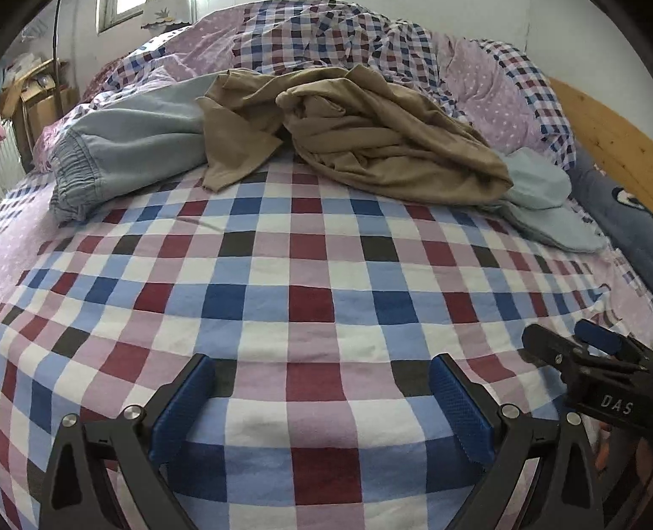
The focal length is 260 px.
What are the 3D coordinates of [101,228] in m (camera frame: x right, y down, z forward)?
(-0.217, -0.041, 0.182)

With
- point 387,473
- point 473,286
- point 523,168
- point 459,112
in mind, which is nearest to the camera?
point 387,473

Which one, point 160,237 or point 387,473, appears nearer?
point 387,473

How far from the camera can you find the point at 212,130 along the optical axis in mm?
240

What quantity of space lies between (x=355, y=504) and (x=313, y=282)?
0.396 feet

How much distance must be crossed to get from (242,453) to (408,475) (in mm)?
63

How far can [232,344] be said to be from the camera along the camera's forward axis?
0.395 feet

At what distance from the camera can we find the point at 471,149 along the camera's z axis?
23.3 centimetres

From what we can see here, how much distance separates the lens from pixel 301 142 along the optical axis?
0.242m

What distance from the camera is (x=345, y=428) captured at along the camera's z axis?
0.084 m

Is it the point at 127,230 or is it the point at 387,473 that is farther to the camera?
the point at 127,230

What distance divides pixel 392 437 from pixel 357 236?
0.138 meters

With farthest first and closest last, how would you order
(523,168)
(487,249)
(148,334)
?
1. (523,168)
2. (487,249)
3. (148,334)

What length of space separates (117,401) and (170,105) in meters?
0.337

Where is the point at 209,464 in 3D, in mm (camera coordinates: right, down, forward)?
(-43, 73, 68)

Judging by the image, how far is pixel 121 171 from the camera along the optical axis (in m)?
0.202

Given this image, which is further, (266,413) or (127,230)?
(127,230)

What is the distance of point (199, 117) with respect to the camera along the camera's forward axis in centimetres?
24.5

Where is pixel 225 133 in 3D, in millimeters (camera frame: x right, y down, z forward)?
(-108, -145, 243)

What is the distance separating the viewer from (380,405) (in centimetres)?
9.6

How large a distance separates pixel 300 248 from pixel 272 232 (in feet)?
0.086

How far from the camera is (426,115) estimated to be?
243 millimetres

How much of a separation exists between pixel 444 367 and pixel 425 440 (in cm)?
3.3
